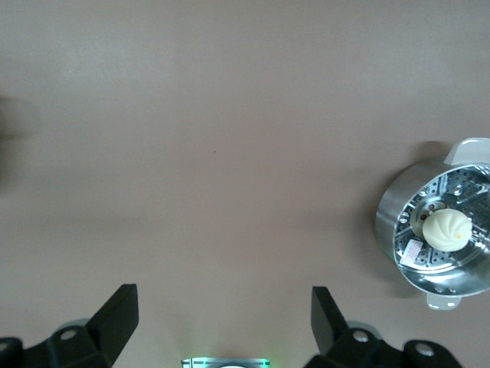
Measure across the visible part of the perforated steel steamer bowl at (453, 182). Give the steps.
Actual size ~ 27.5 cm
Opposite edges: (432, 159), (432, 308)
Apparent size = 308 - 159 = 149 px
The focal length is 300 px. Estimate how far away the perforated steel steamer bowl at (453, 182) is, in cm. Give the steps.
Distance = focal length * actual size / apparent size = 300 * 27.5 / 149 = 55.4 cm
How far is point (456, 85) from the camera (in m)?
0.49
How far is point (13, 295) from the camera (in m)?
0.62
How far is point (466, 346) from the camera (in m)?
0.64
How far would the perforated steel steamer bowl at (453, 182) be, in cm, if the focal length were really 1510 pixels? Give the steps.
Distance = focal length * actual size / apparent size = 1510 * 27.5 / 149 = 278.7 cm
